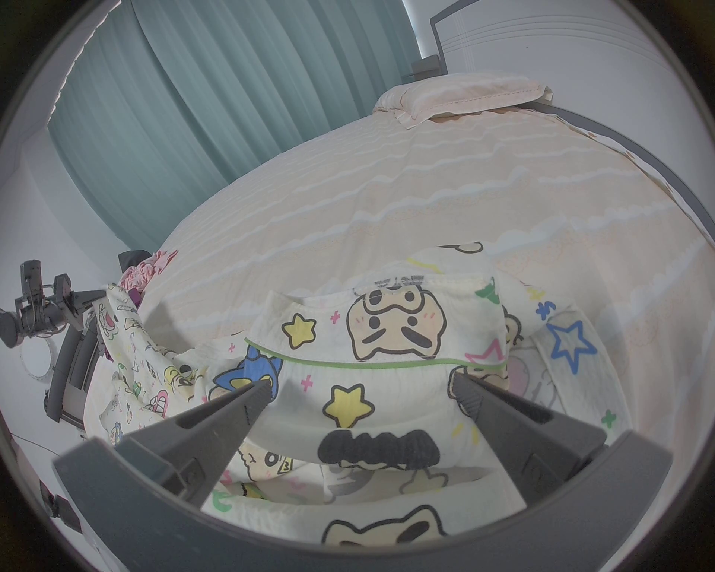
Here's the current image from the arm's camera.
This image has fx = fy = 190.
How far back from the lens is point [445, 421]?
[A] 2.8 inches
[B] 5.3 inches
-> A
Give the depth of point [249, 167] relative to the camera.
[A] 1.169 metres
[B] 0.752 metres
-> A
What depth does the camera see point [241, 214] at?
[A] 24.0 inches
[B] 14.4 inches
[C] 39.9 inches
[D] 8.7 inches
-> B
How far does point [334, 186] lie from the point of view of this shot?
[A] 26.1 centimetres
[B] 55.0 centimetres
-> A
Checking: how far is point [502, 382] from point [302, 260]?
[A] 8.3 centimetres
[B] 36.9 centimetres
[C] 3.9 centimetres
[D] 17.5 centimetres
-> D
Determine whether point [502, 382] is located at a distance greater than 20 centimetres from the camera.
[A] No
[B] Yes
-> A
